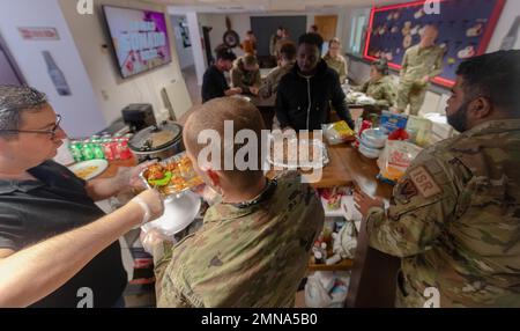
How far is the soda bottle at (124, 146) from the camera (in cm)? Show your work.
Edge pixels: (122, 136), (126, 159)
Physical size ≈ 15.4 cm
Size in pixels = √((126 - 122)² + (159 - 136)²) = 23 px
Focal length ≈ 220 px
Distance from the camera = focal length × physical size / size in pixels = 220 × 15.4 / 23 = 147.3 cm
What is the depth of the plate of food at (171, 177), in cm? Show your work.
Edge pixels: (145, 184), (194, 168)
Physical size ≈ 24.6 cm
Size in pixels = √((194 - 145)² + (184 - 168)²) = 52 px
Distance from the camera = focal length × physical size / size in pixels = 220 × 24.6 / 52 = 104.1 cm
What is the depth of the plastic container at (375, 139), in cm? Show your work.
Edge pixels: (359, 137), (387, 137)
Physical size ≈ 15.6 cm
Size in pixels = 387 - 359 = 28 px
Distance from the camera = focal length × physical size / size in pixels = 220 × 15.6 / 28 = 122.6 cm
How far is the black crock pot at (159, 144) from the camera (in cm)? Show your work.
Edge pixels: (128, 147), (182, 130)
Physical size ≈ 31.3 cm
Size in pixels = √((182 - 128)² + (147 - 130)²) = 57 px
Distance from the camera = focal length × physical size / size in pixels = 220 × 31.3 / 57 = 120.8 cm
